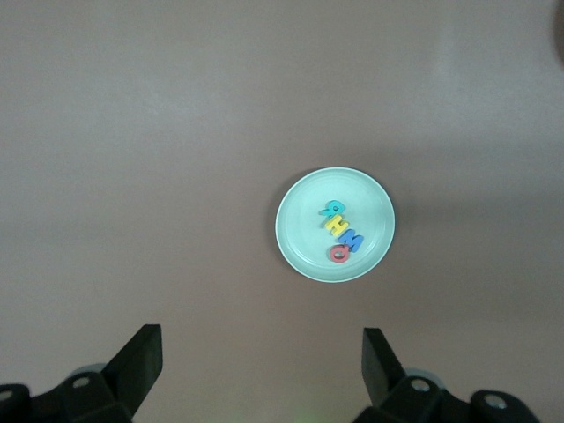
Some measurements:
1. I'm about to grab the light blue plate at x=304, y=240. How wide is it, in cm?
20.1 centimetres.
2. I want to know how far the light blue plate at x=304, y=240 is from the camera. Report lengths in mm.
597 millimetres.
